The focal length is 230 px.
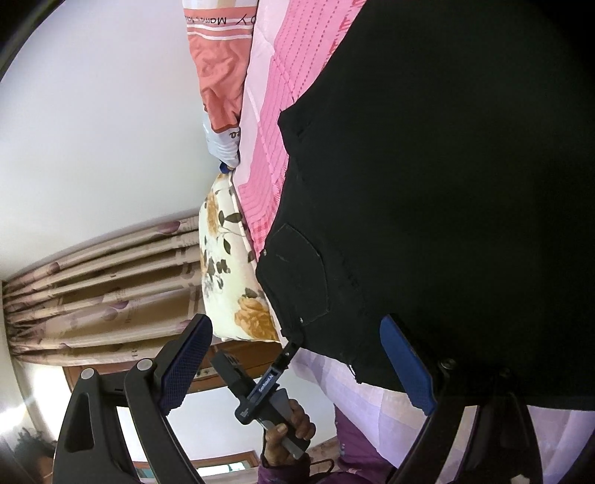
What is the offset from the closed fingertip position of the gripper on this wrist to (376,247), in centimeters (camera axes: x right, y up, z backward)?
(4.8, 4.0, -0.6)

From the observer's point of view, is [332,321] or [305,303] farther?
[305,303]

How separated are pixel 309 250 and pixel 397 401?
0.163m

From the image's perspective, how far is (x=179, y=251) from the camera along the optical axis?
1.083 m

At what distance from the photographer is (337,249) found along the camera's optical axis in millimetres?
182

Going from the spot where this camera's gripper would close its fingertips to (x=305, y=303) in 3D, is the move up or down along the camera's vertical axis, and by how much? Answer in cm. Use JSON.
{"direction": "down", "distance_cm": 2.6}

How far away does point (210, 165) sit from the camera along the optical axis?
0.859 metres

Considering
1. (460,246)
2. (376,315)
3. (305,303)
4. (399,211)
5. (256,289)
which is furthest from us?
(256,289)

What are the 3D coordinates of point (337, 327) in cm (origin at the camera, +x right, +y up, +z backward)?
(4.0, -7.3, -21.7)

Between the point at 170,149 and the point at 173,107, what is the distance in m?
0.197

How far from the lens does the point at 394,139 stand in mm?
91

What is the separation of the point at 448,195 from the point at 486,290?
0.139 feet

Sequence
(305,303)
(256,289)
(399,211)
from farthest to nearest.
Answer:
(256,289)
(305,303)
(399,211)

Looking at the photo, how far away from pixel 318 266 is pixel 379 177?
125mm

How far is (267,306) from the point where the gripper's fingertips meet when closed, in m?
0.599

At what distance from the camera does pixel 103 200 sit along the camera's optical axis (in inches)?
29.07

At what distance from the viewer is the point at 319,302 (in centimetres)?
24.5

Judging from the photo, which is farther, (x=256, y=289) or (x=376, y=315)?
(x=256, y=289)

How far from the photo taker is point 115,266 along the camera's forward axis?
96.5 cm

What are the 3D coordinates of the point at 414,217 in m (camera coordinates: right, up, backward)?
(0.057, 0.017, -0.100)

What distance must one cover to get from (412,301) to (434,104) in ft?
0.333

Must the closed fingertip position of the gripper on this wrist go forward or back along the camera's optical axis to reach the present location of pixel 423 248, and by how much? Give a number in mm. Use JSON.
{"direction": "back", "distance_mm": 28}

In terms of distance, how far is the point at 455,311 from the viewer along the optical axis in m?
0.087

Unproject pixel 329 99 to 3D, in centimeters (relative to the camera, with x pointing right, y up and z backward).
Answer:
(2.1, 9.9, -12.3)

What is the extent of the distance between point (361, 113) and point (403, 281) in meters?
0.097

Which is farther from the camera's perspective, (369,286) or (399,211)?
(369,286)

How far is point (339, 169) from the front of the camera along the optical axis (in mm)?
141
